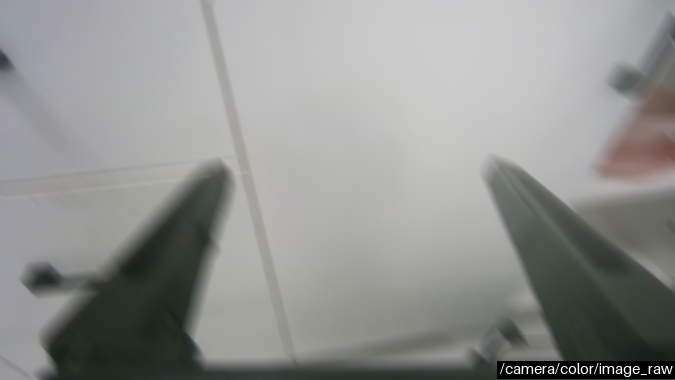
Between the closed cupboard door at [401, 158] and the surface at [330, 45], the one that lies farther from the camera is the closed cupboard door at [401, 158].
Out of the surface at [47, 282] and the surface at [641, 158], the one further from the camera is the surface at [641, 158].
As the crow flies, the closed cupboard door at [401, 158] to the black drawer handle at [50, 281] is 371 mm.
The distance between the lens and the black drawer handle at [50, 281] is 348 mm.
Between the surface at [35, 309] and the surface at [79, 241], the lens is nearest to the surface at [79, 241].
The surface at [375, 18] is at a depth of 241 mm.
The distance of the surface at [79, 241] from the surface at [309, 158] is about 238 mm.
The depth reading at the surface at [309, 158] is 308 mm.
